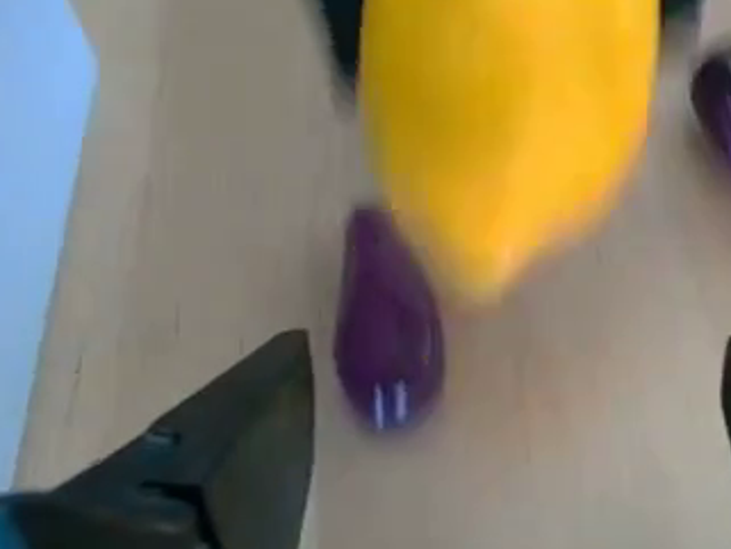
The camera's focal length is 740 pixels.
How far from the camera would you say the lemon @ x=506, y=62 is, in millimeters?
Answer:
About 98 millimeters.
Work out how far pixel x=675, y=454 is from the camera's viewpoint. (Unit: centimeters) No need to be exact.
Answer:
The depth is 15 centimeters.
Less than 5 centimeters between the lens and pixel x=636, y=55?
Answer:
No.
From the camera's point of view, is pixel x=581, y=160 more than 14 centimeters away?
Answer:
No.
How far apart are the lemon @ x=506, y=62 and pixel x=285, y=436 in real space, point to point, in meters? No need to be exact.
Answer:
I'd say 0.06 meters.
